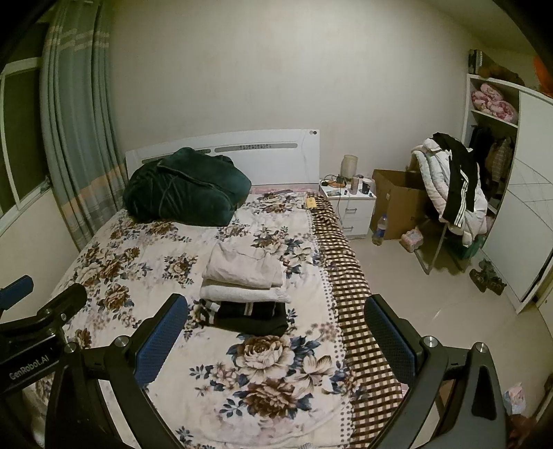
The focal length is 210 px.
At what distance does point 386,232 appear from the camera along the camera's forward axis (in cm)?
172.7

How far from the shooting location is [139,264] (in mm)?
876

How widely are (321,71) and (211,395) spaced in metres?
1.993

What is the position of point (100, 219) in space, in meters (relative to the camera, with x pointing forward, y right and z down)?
(1.169, -1.288, -0.113)

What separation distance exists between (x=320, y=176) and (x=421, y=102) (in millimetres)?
1338

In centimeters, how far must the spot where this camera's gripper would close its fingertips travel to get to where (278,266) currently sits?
51.6

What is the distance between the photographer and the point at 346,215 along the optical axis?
5.362ft

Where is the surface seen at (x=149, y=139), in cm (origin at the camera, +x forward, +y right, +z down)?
(137.9, -102.9, -77.6)

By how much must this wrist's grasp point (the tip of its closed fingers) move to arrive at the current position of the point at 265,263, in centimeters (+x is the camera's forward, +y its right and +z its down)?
(50.6, -3.1, 5.1)

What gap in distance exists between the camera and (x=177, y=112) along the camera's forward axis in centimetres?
131.7

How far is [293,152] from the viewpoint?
154.9cm

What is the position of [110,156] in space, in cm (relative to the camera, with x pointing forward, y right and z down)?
(121.8, -130.6, -61.4)

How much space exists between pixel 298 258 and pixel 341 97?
1.358m

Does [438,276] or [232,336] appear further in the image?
[438,276]

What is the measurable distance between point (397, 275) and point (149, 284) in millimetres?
1680

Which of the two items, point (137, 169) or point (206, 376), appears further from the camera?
point (137, 169)

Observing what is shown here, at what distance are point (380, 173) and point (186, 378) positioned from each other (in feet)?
6.681

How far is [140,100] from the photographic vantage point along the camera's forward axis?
118.5 cm

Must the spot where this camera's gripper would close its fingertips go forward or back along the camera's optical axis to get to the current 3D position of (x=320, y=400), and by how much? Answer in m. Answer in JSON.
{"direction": "forward", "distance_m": 0.322}

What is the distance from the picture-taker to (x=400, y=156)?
5.554 feet

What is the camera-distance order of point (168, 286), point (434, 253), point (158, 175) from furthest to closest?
point (434, 253)
point (158, 175)
point (168, 286)

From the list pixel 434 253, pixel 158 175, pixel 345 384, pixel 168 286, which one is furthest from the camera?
pixel 434 253

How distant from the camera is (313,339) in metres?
0.614

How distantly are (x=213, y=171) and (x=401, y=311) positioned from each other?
1591 mm

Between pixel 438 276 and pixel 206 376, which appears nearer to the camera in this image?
pixel 206 376

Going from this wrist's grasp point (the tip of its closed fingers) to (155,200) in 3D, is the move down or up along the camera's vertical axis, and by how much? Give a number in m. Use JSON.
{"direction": "up", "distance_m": 0.239}

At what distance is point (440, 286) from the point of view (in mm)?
1344
